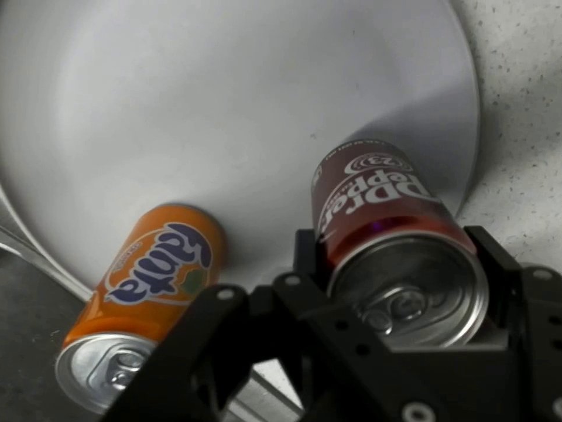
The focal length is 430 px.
<question>Measure the straight-line distance from the plate at pixel (196, 116) to the spot at (540, 197).
A) 417 mm B) 217 mm</question>
<answer>B)</answer>
<question>Range to the spot at (540, 197)?
A) 456 mm B) 262 mm</question>
<answer>B)</answer>
<question>Quick check: how far is the spot at (230, 174) from the Dr Pepper at pixel (384, 211)?
A) 132 mm B) 61 mm</question>
<answer>A)</answer>
<question>Camera-to-Dr Pepper at pixel (384, 211) range?
A) 83 mm B) 242 mm C) 48 mm D) 141 mm</question>
<answer>D)</answer>
<question>Depth to the plate at pixel (196, 116), please.
A) 445 mm B) 829 mm C) 239 mm</question>
<answer>C)</answer>
